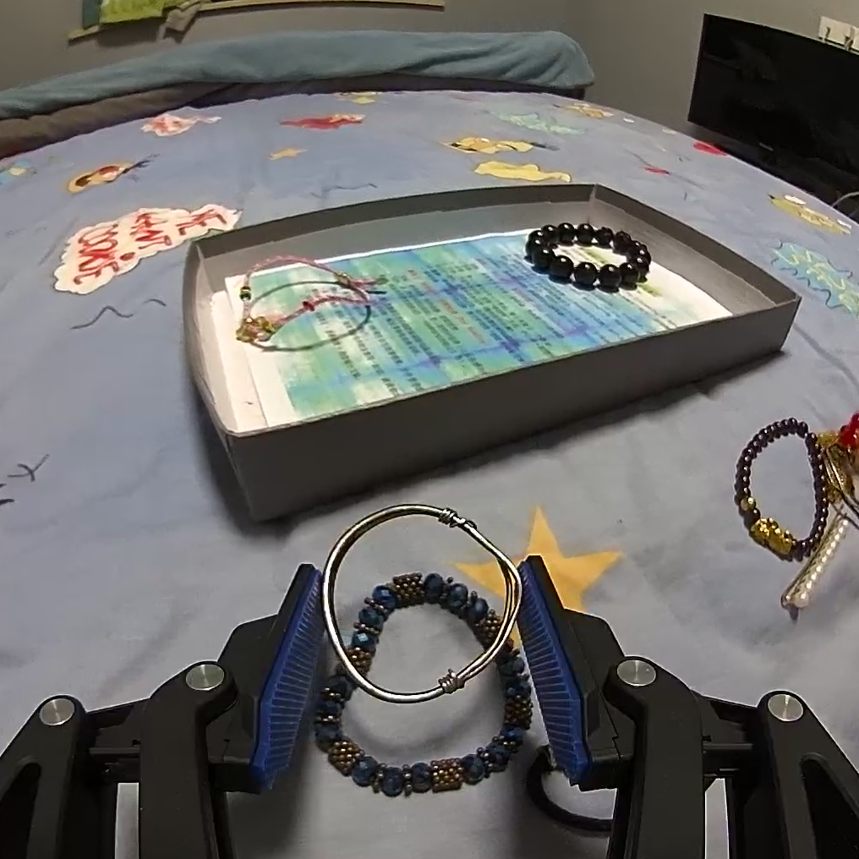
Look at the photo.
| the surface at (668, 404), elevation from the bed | 0.0 centimeters |
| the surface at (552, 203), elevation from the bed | 1.7 centimeters |
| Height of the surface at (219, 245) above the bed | 2.0 centimeters |
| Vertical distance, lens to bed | 13.4 centimeters |
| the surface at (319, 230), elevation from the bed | 1.7 centimeters |
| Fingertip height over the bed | 1.6 centimeters |
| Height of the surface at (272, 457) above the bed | 2.8 centimeters |
